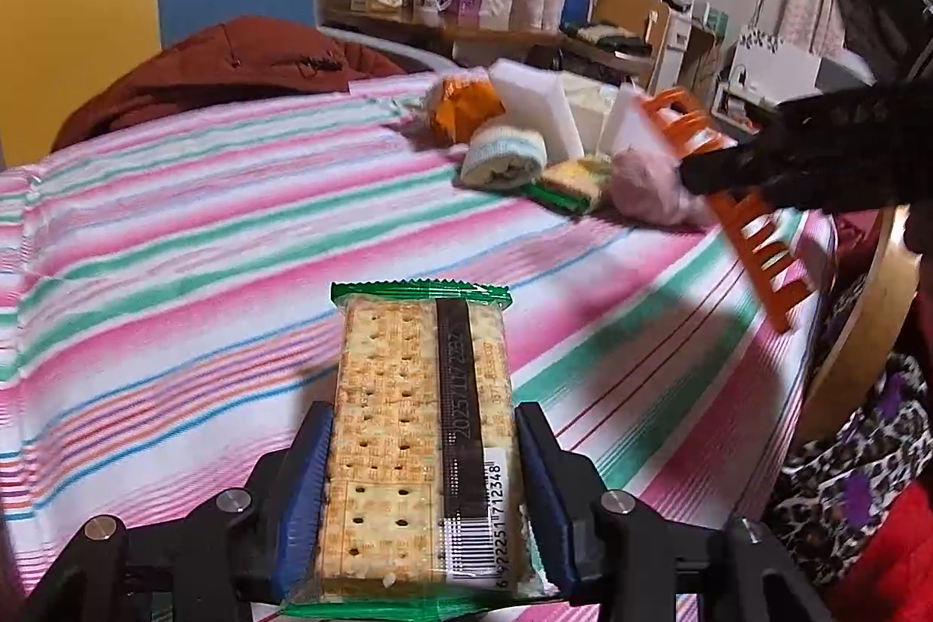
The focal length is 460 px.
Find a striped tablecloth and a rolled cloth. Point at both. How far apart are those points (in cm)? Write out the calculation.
Striped tablecloth: pixel (171, 289), depth ≈ 19.8 cm
Rolled cloth: pixel (502, 154), depth ≈ 29.9 cm
Offset across the image ≈ 19.6 cm
Depth offset = 29.9 − 19.8 = 10.1 cm
Straight-line distance = √(offset across the image² + depth offset²) = √(19.6² + 10.1²) = 22.0 cm
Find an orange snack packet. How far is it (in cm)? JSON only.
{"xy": [464, 105], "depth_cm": 36.3}
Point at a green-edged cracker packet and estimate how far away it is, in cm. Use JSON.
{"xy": [574, 180], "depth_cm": 30.6}
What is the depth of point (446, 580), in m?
0.077
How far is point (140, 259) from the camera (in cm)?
21.3
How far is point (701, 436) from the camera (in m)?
0.161
